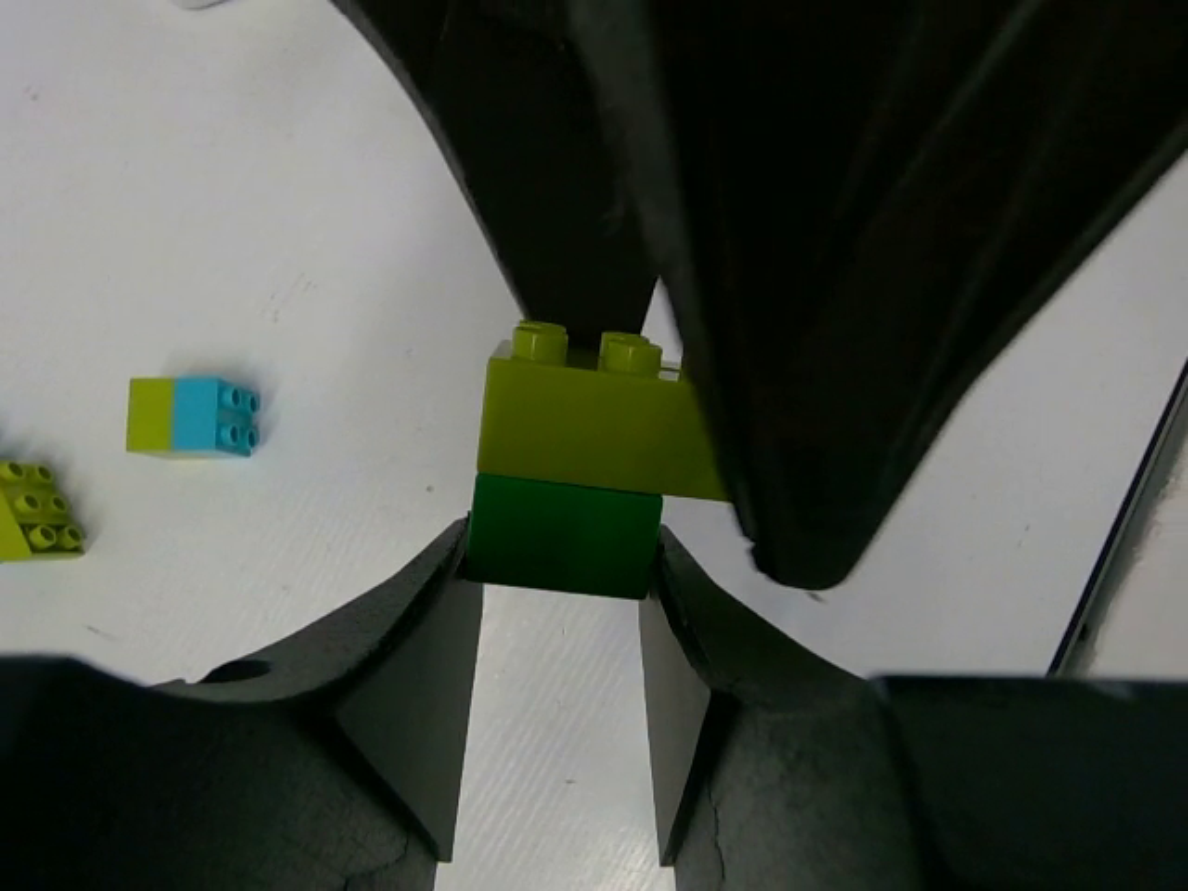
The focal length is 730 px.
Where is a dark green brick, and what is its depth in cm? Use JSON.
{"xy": [554, 537], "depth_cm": 12.2}
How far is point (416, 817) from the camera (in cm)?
9.2
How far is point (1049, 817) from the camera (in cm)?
3.0
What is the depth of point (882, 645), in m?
0.317
